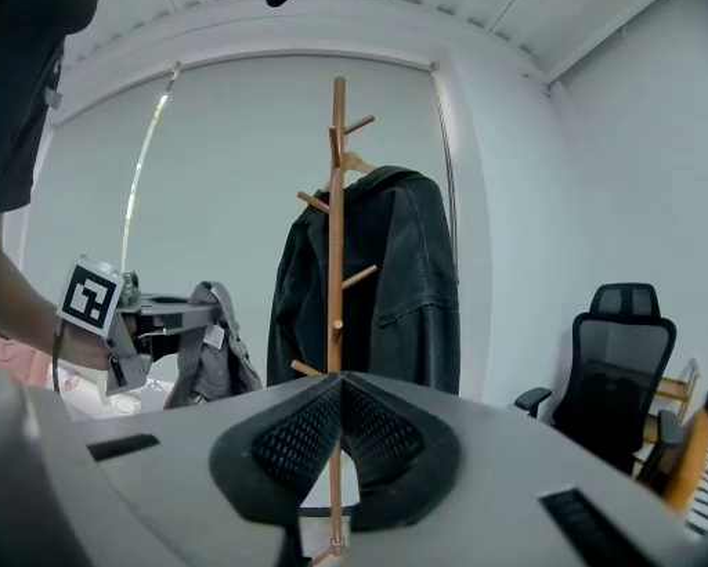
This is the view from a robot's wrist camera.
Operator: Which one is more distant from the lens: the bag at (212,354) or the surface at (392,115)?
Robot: the surface at (392,115)
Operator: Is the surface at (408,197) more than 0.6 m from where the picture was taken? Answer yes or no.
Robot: no
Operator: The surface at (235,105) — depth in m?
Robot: ~0.841 m
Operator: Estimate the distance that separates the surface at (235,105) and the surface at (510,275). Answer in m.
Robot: ~1.661 m
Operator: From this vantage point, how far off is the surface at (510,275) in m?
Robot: ~0.830 m
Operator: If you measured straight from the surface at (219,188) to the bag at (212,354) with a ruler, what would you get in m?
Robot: ~0.927 m
